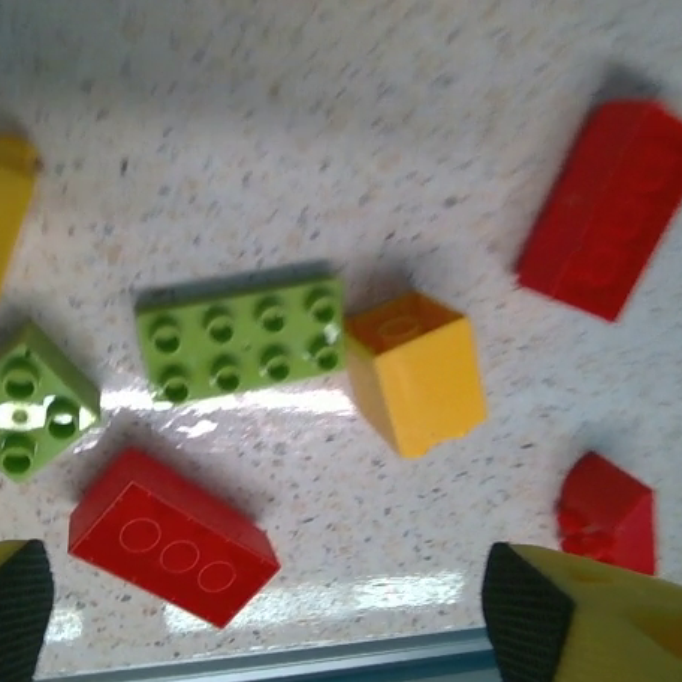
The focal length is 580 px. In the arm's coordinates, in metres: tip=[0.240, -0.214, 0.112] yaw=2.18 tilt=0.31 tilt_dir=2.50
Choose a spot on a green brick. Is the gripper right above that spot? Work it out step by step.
Green brick: at (21, 404)
Going straight down, the gripper lands at: (180, 366)
Error right in the picture ≈ -0.045 m
Error up in the picture ≈ -0.003 m
Picture right, in the arm's axes = (cos(yaw), sin(yaw)) = (cos(2.18), sin(2.18)) = (-0.572, 0.820)
Picture up, in the arm's axes = (-sin(yaw), cos(yaw)) = (-0.820, -0.572)
Move = error right * picture right + error up * picture up = -0.045 * (-0.572, 0.820) + (-0.003) * (-0.820, -0.572) = (0.028, -0.035) m
Target = tip + move = (0.240, -0.214) + (0.028, -0.035) = (0.268, -0.249) m
Distance to move = sqrt(0.028^2 + (-0.035)^2) = 0.045 m
Lined up (within 0.02 m)? 0.045 >= 0.02, so no
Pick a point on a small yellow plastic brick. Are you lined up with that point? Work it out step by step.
Small yellow plastic brick: at (413, 362)
Going straight down, the gripper lands at: (180, 366)
Error right in the picture ≈ 0.066 m
Error up in the picture ≈ 0.002 m
Picture right, in the arm's axes = (cos(yaw), sin(yaw)) = (cos(2.18), sin(2.18)) = (-0.572, 0.820)
Picture up, in the arm's axes = (-sin(yaw), cos(yaw)) = (-0.820, -0.572)
Move = error right * picture right + error up * picture up = 0.066 * (-0.572, 0.820) + 0.002 * (-0.820, -0.572) = (-0.039, 0.053) m
Target = tip + move = (0.240, -0.214) + (-0.039, 0.053) = (0.201, -0.161) m
Distance to move = sqrt((-0.039)^2 + 0.053^2) = 0.066 m
Lined up (within 0.02 m)? 0.066 >= 0.02, so no
